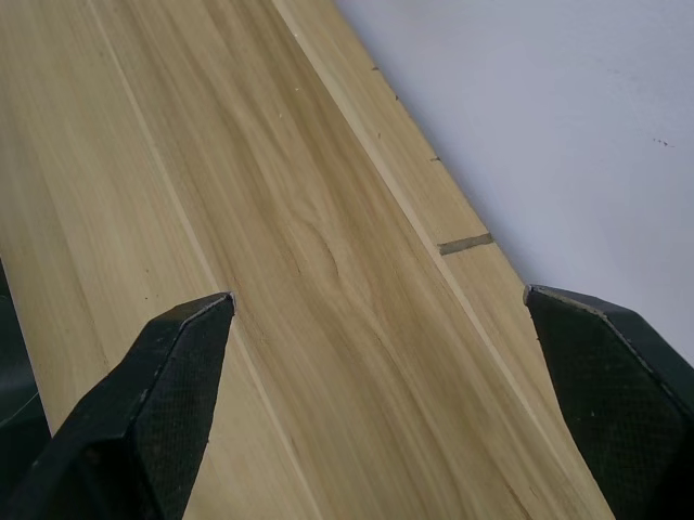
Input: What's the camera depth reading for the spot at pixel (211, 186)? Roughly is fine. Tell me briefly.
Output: 11 inches from the camera.
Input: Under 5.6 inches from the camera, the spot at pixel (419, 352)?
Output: No
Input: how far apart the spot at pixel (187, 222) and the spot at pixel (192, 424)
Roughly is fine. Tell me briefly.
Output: Roughly 8 inches in a straight line.
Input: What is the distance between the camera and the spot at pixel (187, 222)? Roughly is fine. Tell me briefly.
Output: Roughly 10 inches.
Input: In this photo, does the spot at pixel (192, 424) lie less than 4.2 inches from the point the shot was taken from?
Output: Yes
